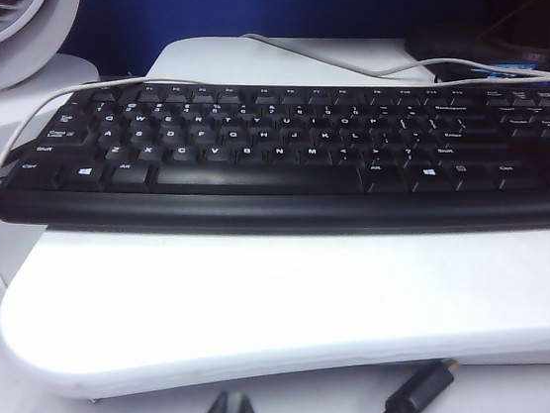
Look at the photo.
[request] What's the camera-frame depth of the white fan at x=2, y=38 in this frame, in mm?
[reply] In camera coordinates, the white fan at x=2, y=38 has a depth of 375 mm.
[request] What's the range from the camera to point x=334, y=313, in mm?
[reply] The z-distance from the camera to point x=334, y=313 is 185 mm.
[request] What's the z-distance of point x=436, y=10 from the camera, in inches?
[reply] Seen from the camera, point x=436, y=10 lies at a depth of 20.8 in.
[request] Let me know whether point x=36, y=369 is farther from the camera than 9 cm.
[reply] Yes
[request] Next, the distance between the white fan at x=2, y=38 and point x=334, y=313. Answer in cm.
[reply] The segment joining the white fan at x=2, y=38 and point x=334, y=313 has a length of 36.3 cm.
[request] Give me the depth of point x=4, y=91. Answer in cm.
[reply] The z-distance from the camera to point x=4, y=91 is 39.8 cm.
